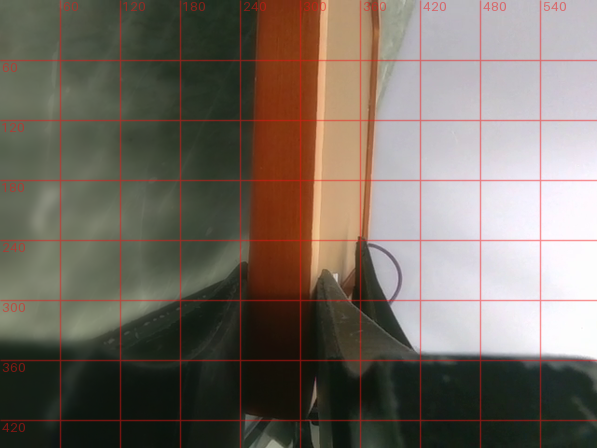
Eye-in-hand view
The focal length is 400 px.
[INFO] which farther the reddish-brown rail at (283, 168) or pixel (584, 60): Pixel (584, 60).
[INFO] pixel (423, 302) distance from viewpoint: 80.8 cm.
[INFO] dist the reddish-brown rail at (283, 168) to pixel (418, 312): 76.7 cm.
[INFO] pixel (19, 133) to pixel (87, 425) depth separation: 17.9 cm.
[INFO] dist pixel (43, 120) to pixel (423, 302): 73.8 cm.
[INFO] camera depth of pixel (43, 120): 22.4 cm.
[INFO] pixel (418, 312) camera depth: 81.7 cm.
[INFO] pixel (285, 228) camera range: 11.9 cm.
